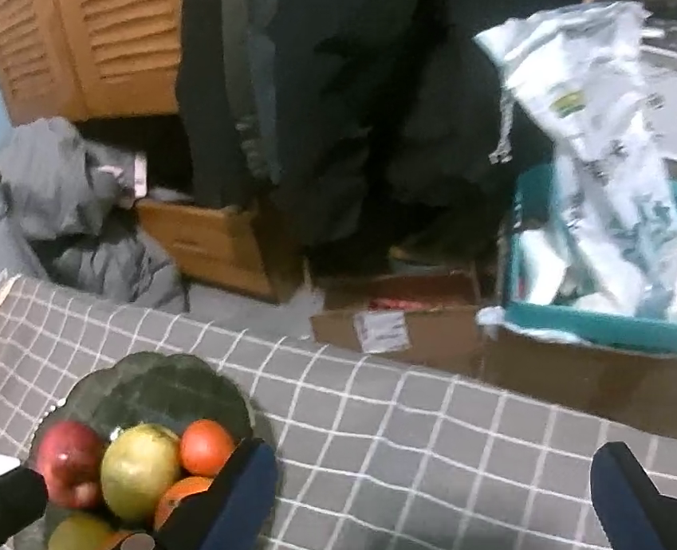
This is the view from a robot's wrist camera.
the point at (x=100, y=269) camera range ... 902 mm
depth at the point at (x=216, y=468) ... 337 mm
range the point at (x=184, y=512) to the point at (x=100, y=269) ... 935 mm
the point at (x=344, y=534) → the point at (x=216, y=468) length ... 108 mm
